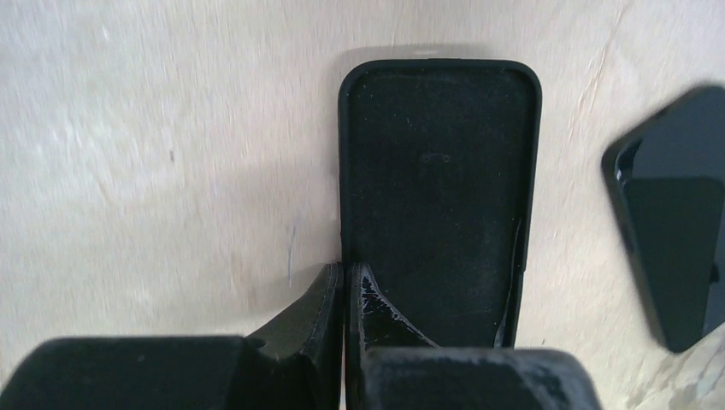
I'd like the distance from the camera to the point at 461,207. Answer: About 156 millimeters
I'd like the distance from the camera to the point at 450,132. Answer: About 146 millimeters
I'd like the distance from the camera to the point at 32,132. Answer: About 113 millimeters
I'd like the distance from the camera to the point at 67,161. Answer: About 118 millimeters
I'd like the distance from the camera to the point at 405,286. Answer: About 160 millimeters
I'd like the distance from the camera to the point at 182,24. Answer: About 115 millimeters
